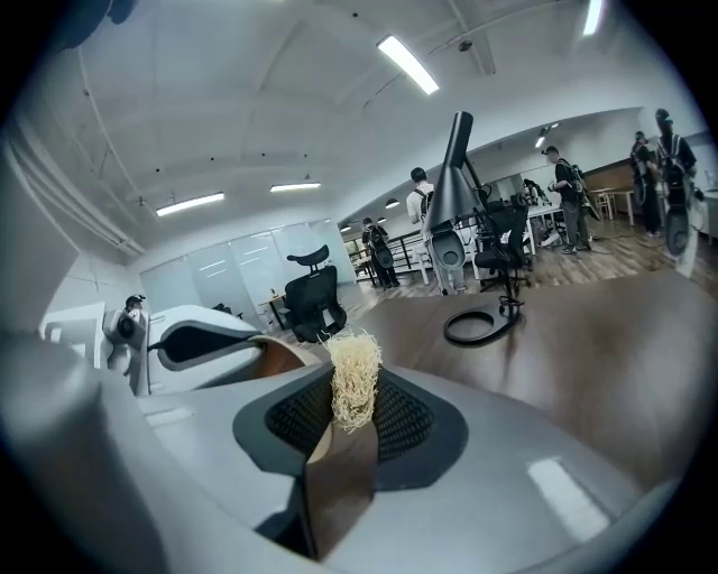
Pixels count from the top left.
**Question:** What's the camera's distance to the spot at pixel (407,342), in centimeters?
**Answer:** 44 centimeters.

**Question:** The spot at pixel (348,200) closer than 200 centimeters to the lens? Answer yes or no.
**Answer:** No.

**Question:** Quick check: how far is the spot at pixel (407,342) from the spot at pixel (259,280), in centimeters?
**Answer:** 401 centimeters.

